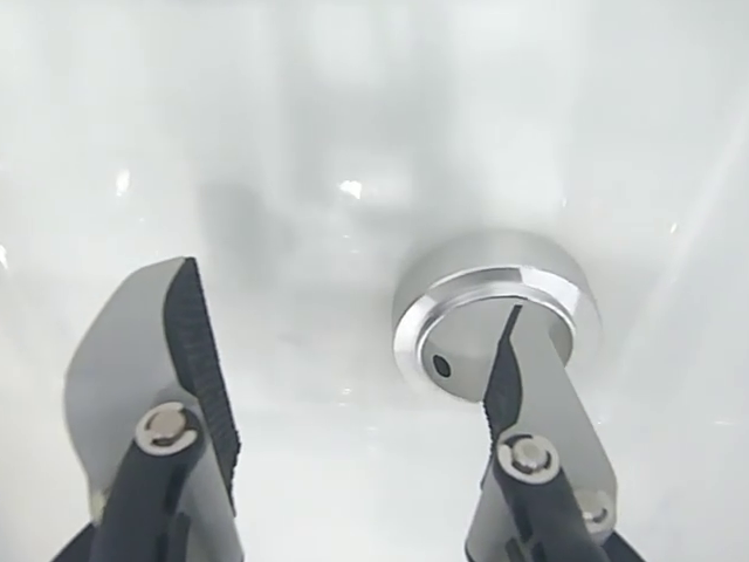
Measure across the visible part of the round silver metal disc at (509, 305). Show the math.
Real size ≈ 4.7 cm
Opposite edges: (393, 345), (586, 279)
Apparent size = √((586 − 393)² + (345 − 279)²) = 204 px
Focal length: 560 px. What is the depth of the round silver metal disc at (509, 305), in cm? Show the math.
Distance from the camera = focal length × real size ÷ apparent size = 560 × 4.7 ÷ 204 = 12.9 cm
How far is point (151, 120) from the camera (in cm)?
11.8
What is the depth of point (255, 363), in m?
0.165
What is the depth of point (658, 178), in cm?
11.8
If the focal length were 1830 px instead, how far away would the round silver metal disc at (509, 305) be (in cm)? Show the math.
Distance from the camera = focal length × real size ÷ apparent size = 1830 × 4.7 ÷ 204 = 42.2 cm
